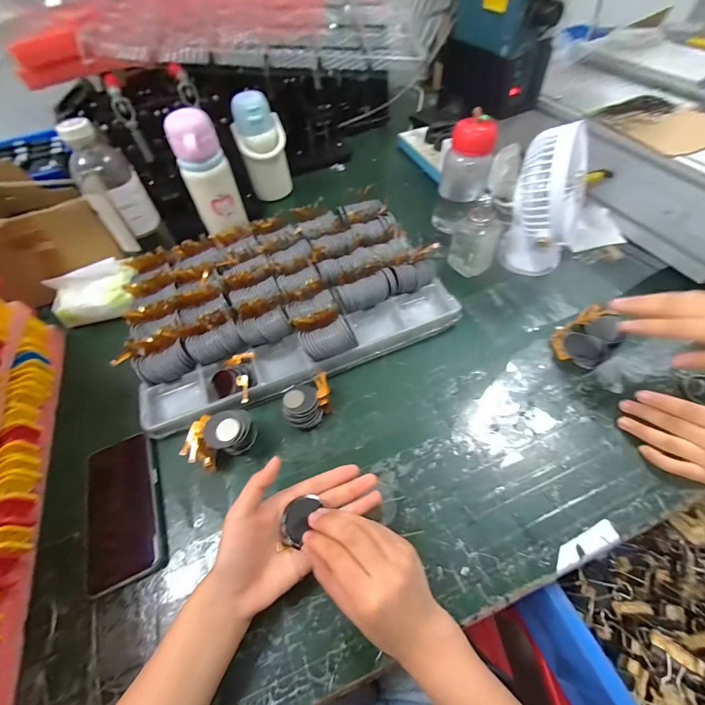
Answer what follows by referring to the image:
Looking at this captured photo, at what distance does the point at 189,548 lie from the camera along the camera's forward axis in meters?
0.357

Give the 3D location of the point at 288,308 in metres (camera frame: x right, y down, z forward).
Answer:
(-0.091, -0.063, 0.477)

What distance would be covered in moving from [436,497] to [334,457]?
0.122 metres

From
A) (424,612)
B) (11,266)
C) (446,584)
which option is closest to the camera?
(424,612)

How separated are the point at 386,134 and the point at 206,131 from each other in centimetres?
55.3

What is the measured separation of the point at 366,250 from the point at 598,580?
0.546 metres

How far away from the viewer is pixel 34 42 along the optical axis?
0.534 metres

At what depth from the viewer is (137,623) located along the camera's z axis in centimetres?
32.5

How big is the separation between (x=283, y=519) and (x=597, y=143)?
2.244 ft

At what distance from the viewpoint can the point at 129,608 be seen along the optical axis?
33.1 cm

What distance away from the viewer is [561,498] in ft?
1.172

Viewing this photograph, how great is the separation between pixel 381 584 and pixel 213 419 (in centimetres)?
23.9

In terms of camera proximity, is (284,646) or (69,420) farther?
(69,420)

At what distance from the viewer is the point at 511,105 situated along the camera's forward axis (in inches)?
22.60

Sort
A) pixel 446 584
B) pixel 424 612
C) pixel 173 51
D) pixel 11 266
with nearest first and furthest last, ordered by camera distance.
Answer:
pixel 424 612 < pixel 446 584 < pixel 173 51 < pixel 11 266

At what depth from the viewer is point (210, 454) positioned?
40.2 cm

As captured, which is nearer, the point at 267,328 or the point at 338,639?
the point at 338,639

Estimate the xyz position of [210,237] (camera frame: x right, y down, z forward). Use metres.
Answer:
(-0.240, -0.195, 0.574)

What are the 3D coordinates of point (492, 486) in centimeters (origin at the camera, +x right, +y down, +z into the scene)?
(15.3, 14.6, 36.9)

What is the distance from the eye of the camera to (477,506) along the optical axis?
358 mm

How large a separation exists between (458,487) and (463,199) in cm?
47.8

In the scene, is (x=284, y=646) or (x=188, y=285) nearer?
(x=284, y=646)

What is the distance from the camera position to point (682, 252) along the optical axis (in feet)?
1.579
